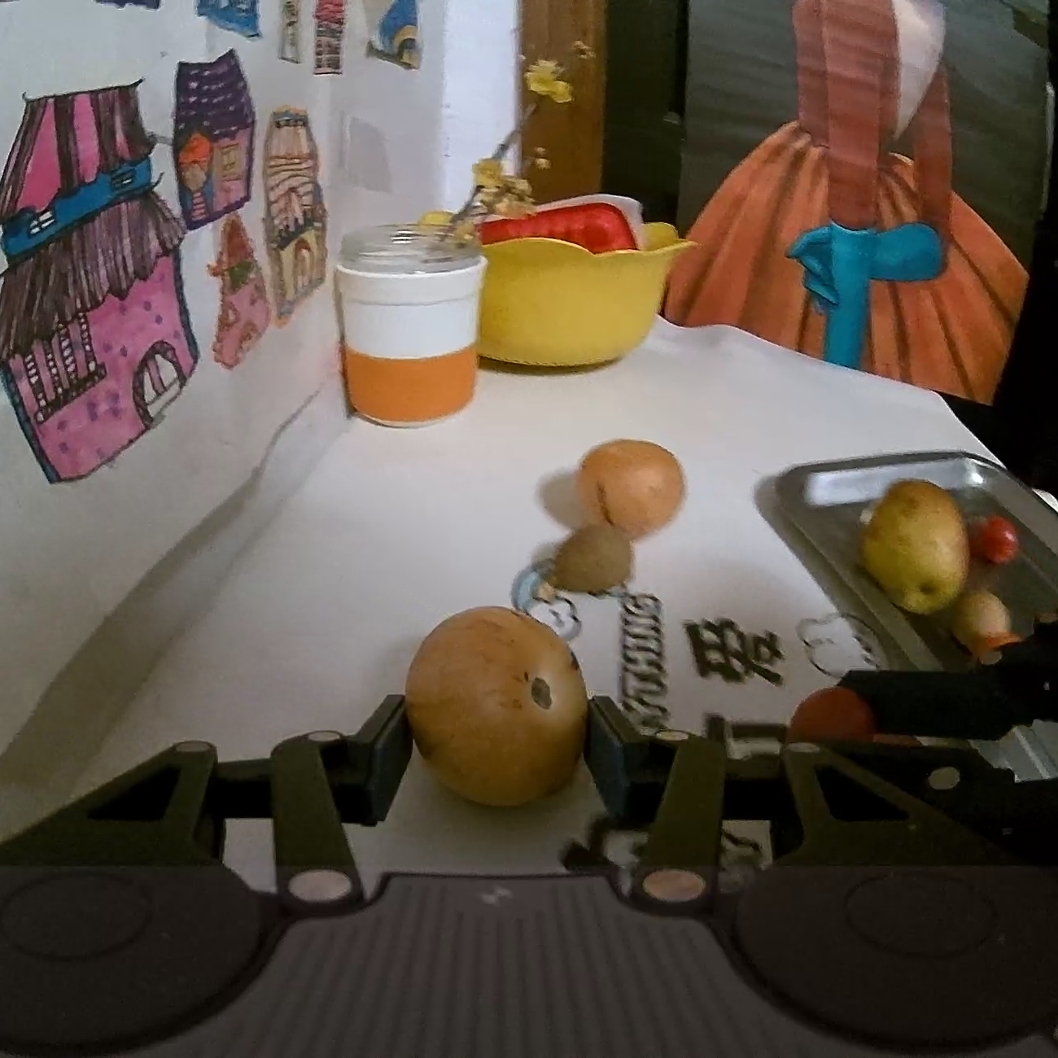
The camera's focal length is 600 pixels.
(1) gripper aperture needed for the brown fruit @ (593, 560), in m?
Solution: 0.029 m
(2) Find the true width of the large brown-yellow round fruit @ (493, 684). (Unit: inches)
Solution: 1.7 in
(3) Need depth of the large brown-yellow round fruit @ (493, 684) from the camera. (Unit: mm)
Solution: 137 mm
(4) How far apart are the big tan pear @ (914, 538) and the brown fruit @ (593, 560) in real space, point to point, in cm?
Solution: 13.3 cm
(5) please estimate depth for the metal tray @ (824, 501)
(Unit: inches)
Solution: 11.1 in
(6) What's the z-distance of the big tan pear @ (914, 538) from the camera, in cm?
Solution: 19.8 cm
